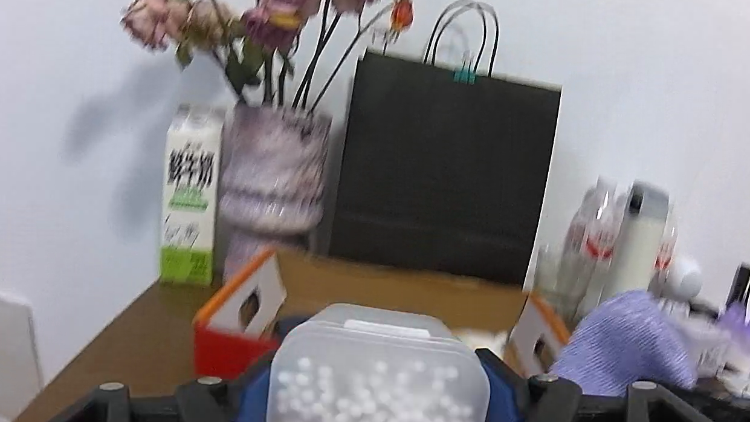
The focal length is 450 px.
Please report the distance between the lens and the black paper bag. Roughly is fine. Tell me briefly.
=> Depth: 544 mm.
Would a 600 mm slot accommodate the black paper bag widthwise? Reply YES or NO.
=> YES
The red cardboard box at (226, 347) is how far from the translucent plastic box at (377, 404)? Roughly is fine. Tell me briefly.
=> Close to 243 mm.
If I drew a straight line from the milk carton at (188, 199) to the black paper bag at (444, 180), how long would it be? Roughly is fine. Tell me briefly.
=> About 324 mm.
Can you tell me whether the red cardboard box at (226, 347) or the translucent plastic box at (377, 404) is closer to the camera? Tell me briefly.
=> Closer: the translucent plastic box
